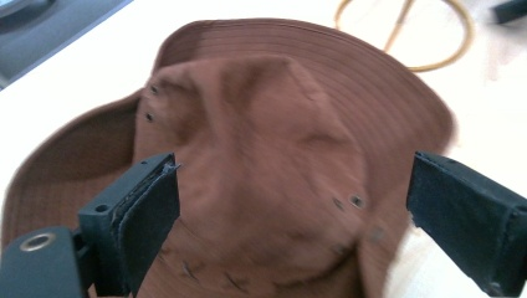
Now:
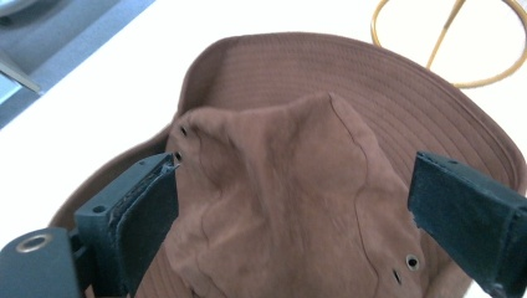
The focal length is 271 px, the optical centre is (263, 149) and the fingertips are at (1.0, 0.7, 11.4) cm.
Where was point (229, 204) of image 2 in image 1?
[191, 148]
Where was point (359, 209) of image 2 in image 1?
[310, 153]
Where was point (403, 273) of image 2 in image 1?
[347, 206]
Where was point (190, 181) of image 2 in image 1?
[159, 140]
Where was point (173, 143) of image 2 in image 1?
[144, 103]
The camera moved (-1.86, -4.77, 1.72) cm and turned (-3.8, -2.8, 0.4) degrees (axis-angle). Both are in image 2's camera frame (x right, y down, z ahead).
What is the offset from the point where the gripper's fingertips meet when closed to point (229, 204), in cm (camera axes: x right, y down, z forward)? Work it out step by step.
Same point in image 1: (191, 148)
Lens distortion: small
Corrected for the turn = (191, 148) rotated by (3.8, 2.8, -0.4) degrees = (205, 131)
Disparity in y = 131 - 204 = -73 px
Pixels from centre = 131 - 149 = -18 px
Depth = (focal length * move down - pixels from centre * move ahead) / disparity = (271 * (-4.77) - (-18) * 1.72) / (-73) = (-1292.67 - (-30.96)) / (-73) = -1261.71 / (-73) = 17.3 cm
Right of the camera = (x - centre x) * depth / focal length = (229 - 263) * 17.3 / 271 = -2.2 cm
Down from the camera = (y - centre y) * depth / focal length = (204 - 149) * 17.3 / 271 = 3.5 cm
From the fingertips = (right, down, depth) - fingertips = (-2.2, 3.5, 17.3) - (1.0, 0.7, 11.4) = (-3.2, 2.8, 5.9) cm
If I closed now, would that point be between the fingertips? no
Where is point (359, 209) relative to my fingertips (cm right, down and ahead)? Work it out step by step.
Same point in image 1: (310, 153)
Lens distortion: small
Corrected for the turn = (310, 153) rotated by (3.8, 2.8, -0.4) degrees = (324, 135)
Disparity in y = 135 - 209 = -74 px
Pixels from centre = 135 - 149 = -14 px
Depth = (focal length * move down - pixels from centre * move ahead) / disparity = (271 * (-4.77) - (-14) * 1.72) / (-74) = (-1292.67 - (-24.08)) / (-74) = -1268.59 / (-74) = 17.1 cm
Right of the camera = (x - centre x) * depth / focal length = (359 - 263) * 17.1 / 271 = 6.1 cm
Down from the camera = (y - centre y) * depth / focal length = (209 - 149) * 17.1 / 271 = 3.8 cm
From the fingertips = (right, down, depth) - fingertips = (6.1, 3.8, 17.1) - (1.0, 0.7, 11.4) = (5.1, 3.1, 5.7) cm
If I closed now, would that point be between the fingertips? no
